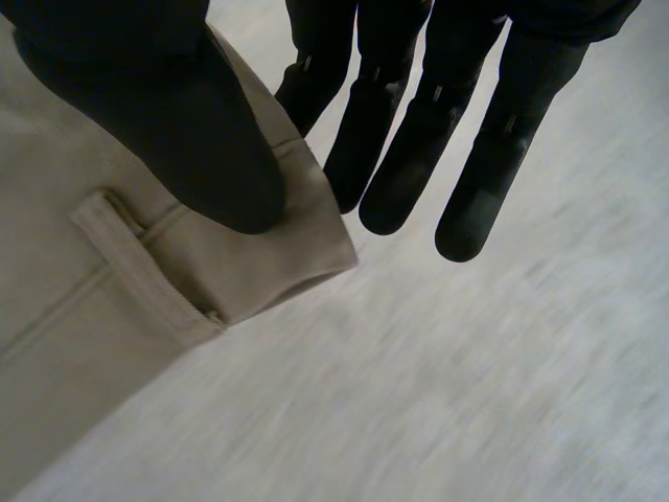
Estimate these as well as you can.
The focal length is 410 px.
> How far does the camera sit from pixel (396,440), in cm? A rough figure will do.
51 cm
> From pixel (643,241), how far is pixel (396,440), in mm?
515 mm
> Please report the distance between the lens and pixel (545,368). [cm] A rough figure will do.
57 cm
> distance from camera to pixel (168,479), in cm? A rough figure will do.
45 cm
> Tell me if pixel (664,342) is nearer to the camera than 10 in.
no
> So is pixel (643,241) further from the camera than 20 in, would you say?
yes
